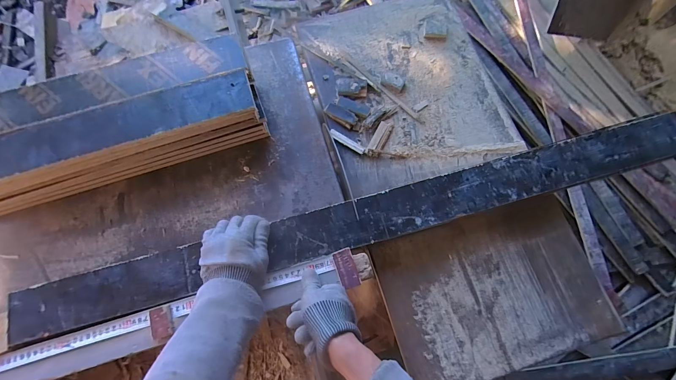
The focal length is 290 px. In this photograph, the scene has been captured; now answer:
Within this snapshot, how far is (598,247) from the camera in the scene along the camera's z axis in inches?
46.27

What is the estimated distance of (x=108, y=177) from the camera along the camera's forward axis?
574 mm

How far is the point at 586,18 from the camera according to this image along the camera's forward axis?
4.571 feet

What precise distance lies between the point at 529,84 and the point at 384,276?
4.063ft

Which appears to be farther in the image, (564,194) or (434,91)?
(564,194)

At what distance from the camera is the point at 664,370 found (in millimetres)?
1060

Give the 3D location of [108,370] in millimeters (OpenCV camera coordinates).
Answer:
(-429, 337, 550)

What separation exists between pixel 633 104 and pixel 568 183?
4.692ft

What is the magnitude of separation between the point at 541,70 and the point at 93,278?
166.9cm

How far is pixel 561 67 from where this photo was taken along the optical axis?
141.0 centimetres

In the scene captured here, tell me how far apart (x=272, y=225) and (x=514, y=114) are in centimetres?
128.6

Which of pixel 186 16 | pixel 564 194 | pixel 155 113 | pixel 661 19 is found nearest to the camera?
pixel 155 113

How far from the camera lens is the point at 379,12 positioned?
694mm

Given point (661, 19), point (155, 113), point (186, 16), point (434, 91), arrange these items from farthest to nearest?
point (661, 19) → point (186, 16) → point (434, 91) → point (155, 113)

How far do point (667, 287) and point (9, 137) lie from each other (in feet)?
6.86

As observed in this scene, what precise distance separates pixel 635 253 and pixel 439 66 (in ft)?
4.15

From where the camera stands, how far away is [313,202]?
577mm

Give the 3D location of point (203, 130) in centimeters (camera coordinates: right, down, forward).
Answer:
(-24.1, -10.6, 52.4)

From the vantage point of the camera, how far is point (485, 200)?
52.3 cm

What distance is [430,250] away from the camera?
1.825ft

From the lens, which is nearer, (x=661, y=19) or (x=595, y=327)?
(x=595, y=327)

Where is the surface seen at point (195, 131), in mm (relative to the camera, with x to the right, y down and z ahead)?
(-251, -104, 516)

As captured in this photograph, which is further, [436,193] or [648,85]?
[648,85]
